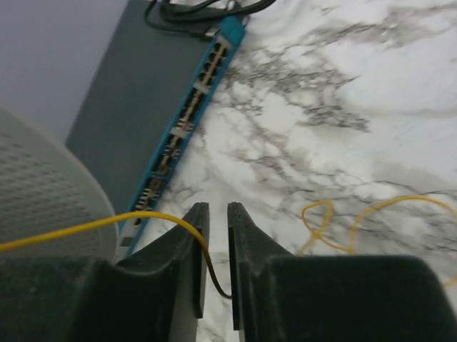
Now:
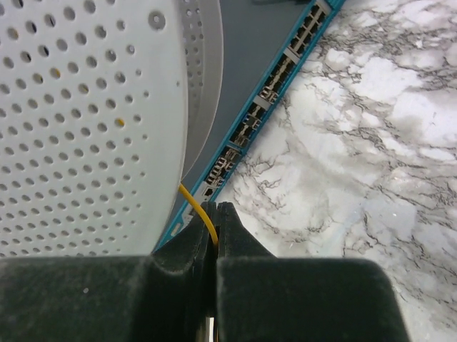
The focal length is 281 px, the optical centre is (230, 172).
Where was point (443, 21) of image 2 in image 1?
[317, 67]
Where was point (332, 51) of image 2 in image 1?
[236, 84]
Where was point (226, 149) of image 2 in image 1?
[150, 180]
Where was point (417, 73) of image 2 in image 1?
[303, 110]
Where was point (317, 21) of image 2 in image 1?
[220, 56]
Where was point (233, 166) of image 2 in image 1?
[158, 194]
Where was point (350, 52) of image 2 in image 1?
[251, 86]
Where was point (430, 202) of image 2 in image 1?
[319, 220]
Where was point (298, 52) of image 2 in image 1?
[206, 84]
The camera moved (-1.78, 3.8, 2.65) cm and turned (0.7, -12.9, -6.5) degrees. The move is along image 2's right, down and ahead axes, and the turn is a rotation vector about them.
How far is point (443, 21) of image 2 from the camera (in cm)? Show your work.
In image 1: (317, 67)
Lens distortion: small
Corrected for the turn = (317, 67) rotated by (-0.7, 12.9, 6.5) degrees = (405, 75)
Disparity in y = 75 − 21 = 54 px
Pixels from centre = 75 − 172 = -97 px
Depth = (focal length × move down − pixels from centre × move ahead) / disparity = (281 × 3.8 − (-97) × 2.65) / 54 = (1067.8 − (-257.05)) / 54 = 1324.85 / 54 = 24.5 cm
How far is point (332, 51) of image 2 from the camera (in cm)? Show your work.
In image 1: (236, 84)
Lens distortion: small
Corrected for the turn = (236, 84) rotated by (-0.7, 12.9, 6.5) degrees = (311, 90)
Disparity in y = 90 − 51 = 39 px
Pixels from centre = 90 − 172 = -82 px
Depth = (focal length × move down − pixels from centre × move ahead) / disparity = (281 × 3.8 − (-82) × 2.65) / 39 = (1067.8 − (-217.3)) / 39 = 1285.1 / 39 = 33.0 cm
